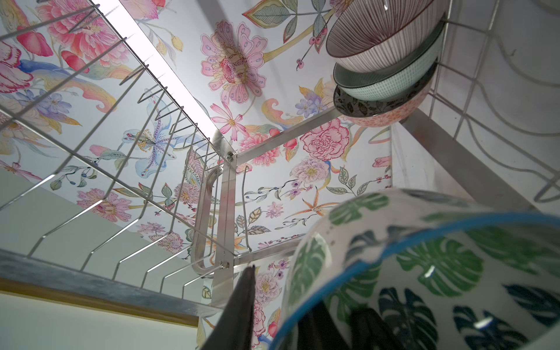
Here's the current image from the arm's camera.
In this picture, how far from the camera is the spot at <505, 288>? 9.3 centimeters
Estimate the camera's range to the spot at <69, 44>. 35.4 centimeters
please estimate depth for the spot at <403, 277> 12.2 centimeters
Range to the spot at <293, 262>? 7.8 centimeters
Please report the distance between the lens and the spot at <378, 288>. 12.6 centimeters
